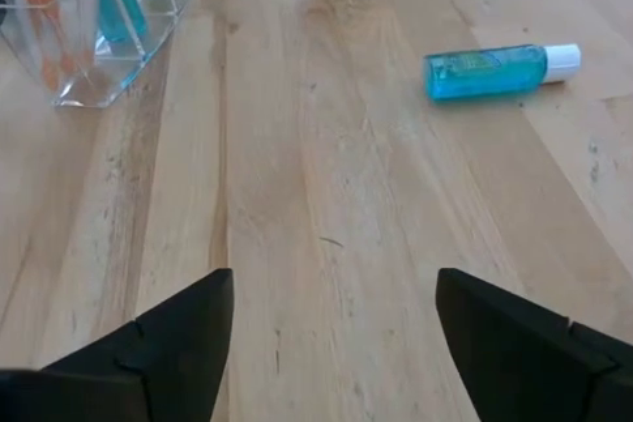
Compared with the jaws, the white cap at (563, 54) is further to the right in the image.
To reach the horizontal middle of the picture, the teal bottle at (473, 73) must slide left.
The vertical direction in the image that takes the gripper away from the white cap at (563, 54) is down.
